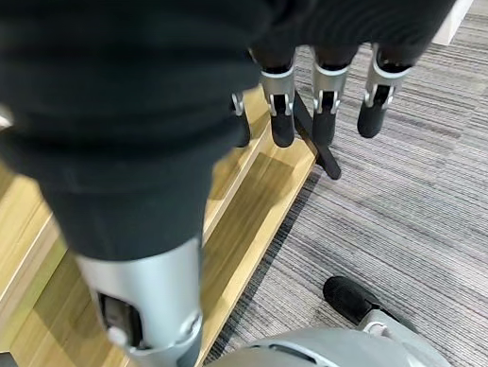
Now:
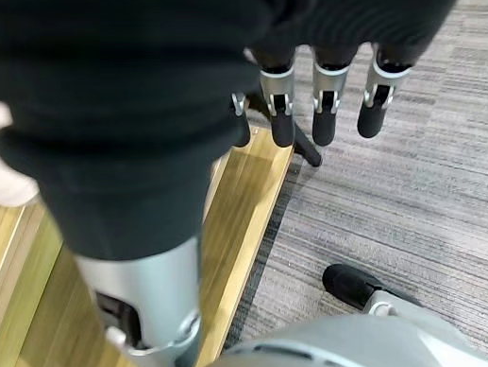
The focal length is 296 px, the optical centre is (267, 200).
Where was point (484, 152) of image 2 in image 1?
out of view
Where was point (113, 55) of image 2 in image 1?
on the gripper
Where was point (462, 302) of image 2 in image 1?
[457, 335]
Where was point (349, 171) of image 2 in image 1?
[366, 190]
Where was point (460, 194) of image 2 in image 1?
[471, 229]
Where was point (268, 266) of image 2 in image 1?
[273, 266]
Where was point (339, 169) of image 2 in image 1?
[356, 186]
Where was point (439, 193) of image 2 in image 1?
[451, 225]
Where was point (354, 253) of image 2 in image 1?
[358, 268]
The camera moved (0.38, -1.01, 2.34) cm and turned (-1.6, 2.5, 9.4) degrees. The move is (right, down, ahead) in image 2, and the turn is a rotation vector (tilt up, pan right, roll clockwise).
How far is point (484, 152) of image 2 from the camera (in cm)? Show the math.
Match in image 1: out of view, so can't triangulate
Depth ≈ 50.9 cm
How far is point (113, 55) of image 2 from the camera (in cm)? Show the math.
Match in image 1: it moves with the camera, so can't triangulate
Depth ≈ 3.8 cm
